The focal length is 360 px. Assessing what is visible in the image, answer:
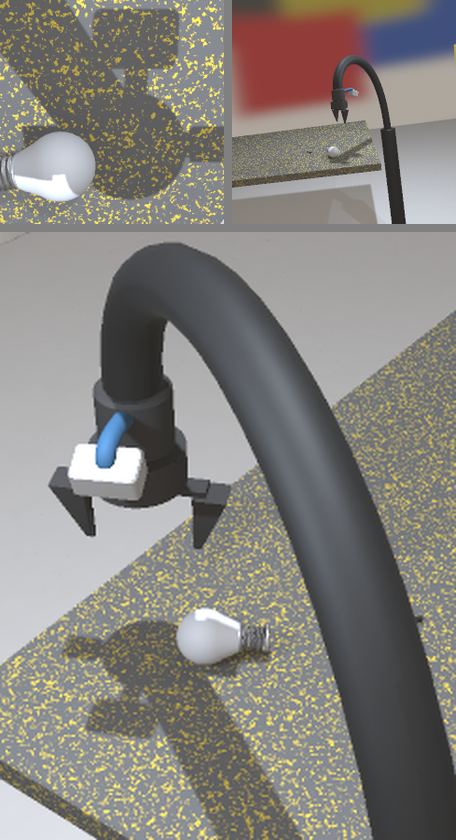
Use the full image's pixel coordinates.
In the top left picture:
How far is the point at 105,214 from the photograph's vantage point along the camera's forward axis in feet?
0.978

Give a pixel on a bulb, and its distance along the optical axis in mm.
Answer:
[42, 168], 234 mm

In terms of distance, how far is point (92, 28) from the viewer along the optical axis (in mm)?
254

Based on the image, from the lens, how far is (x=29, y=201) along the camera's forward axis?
0.965 ft

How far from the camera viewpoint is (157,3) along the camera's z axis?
249 millimetres

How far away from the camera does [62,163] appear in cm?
23.4

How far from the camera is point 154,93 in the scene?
0.878 ft

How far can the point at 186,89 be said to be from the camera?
26.7 centimetres

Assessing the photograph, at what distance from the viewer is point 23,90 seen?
10.50 inches
